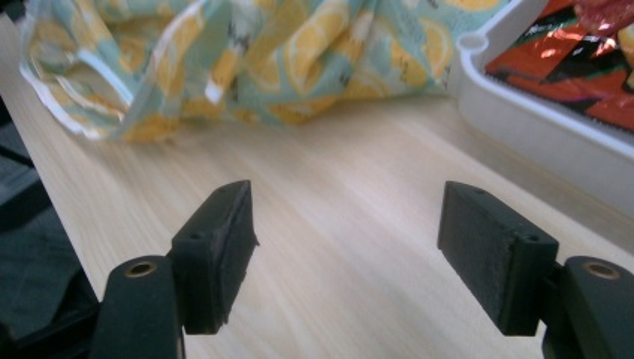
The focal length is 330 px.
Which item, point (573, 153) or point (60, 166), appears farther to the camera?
point (60, 166)

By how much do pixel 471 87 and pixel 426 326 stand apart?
12.0 cm

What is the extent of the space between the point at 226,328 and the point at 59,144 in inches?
7.93

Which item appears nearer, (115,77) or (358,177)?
(358,177)

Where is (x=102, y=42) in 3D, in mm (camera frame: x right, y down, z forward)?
(-154, -98, 232)

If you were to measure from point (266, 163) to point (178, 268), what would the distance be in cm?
13.8

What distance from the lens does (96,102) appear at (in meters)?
0.244

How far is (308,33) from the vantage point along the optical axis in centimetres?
15.9

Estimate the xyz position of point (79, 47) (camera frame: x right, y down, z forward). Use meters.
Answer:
(-0.177, -0.099, 0.242)

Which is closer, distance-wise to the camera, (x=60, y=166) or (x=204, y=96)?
(x=204, y=96)

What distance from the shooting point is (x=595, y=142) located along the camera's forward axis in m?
0.138

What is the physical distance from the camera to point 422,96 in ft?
0.678

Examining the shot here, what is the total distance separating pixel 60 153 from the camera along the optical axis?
0.240m

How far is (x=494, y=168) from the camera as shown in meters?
0.175

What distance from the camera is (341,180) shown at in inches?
7.38

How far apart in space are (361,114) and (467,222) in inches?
5.24

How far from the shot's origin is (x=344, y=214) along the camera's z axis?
0.580ft

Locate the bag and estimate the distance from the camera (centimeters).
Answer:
[225,60], 16.1 centimeters
